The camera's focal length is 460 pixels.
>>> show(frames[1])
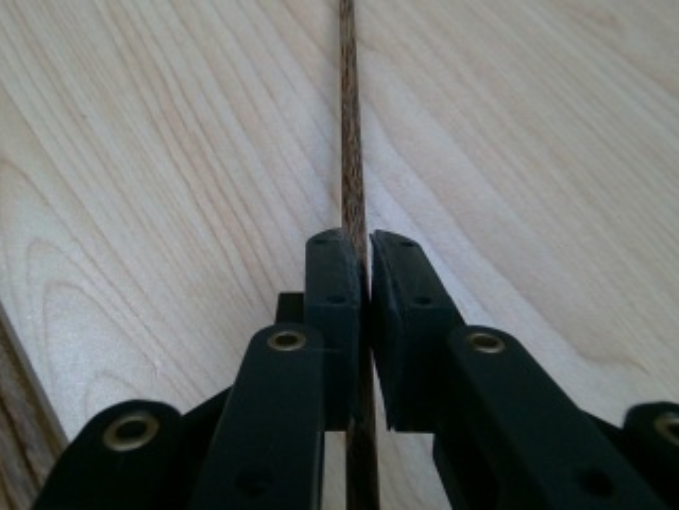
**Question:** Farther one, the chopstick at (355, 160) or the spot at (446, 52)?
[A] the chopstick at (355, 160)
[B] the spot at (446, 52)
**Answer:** [B] the spot at (446, 52)

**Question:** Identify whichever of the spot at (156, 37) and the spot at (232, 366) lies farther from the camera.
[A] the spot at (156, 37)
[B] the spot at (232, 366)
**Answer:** [A] the spot at (156, 37)

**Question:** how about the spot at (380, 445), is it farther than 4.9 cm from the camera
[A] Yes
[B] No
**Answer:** [A] Yes

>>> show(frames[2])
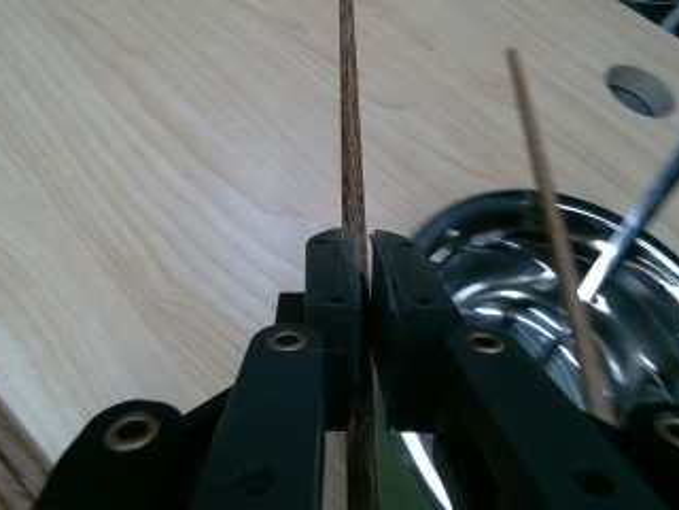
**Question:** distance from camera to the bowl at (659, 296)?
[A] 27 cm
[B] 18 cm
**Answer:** [B] 18 cm

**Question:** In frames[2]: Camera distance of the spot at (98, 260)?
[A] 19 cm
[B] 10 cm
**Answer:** [A] 19 cm

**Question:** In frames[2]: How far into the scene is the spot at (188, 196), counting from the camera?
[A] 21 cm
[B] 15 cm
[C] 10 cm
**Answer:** [A] 21 cm

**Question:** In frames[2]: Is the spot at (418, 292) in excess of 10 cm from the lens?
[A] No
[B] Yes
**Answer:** [A] No

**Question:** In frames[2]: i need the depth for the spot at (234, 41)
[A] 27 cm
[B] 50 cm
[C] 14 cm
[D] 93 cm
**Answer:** [A] 27 cm

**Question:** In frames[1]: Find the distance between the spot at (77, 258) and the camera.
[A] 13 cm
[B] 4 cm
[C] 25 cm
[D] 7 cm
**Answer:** [A] 13 cm

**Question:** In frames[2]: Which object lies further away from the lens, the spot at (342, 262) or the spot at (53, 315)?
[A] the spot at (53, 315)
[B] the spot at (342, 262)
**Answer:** [A] the spot at (53, 315)

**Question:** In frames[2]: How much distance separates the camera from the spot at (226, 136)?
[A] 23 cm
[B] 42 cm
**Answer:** [A] 23 cm

